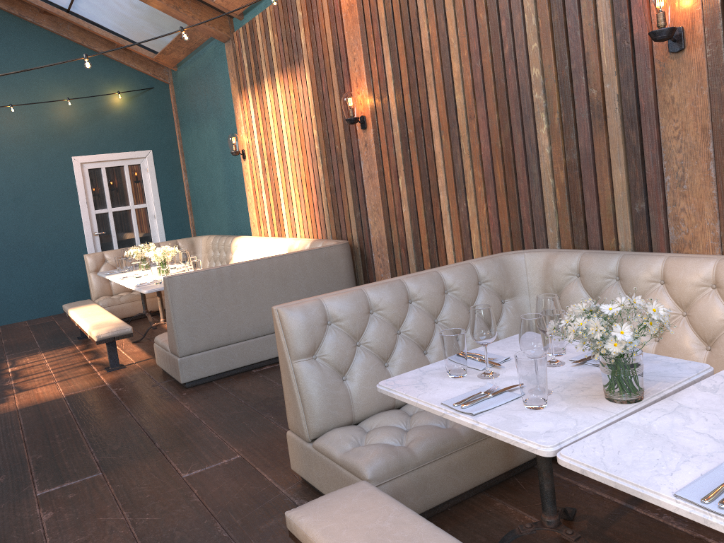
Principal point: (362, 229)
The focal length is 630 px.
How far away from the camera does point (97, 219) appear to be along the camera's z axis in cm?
928

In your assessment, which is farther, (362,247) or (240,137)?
(240,137)

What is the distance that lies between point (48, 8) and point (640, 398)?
9.11 m

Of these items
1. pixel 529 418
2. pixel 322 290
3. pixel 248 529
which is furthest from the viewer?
pixel 322 290

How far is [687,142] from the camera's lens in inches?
115

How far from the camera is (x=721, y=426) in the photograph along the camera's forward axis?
5.15ft

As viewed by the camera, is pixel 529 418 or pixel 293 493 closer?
pixel 529 418

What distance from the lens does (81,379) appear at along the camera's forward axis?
5321 mm

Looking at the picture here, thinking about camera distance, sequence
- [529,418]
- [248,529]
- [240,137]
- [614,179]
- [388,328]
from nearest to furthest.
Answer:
[529,418] → [248,529] → [388,328] → [614,179] → [240,137]

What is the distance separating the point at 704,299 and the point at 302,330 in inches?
69.7

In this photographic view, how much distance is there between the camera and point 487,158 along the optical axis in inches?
159

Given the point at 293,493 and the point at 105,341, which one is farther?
the point at 105,341

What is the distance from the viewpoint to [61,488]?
3256mm

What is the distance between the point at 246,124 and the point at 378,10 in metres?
2.98

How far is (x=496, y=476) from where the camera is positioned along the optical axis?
2.69 metres

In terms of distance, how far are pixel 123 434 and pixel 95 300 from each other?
4.32m

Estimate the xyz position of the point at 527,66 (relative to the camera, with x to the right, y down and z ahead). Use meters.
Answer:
(0.96, -0.95, 3.65)

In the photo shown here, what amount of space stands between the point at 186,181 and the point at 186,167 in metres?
0.22

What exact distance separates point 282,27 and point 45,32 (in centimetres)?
462

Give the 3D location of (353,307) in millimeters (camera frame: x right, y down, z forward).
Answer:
(-39, 377, 3001)

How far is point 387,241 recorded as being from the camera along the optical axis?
5175 millimetres

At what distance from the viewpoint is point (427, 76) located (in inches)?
174

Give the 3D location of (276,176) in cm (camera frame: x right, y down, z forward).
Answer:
(-94, -58, 685)
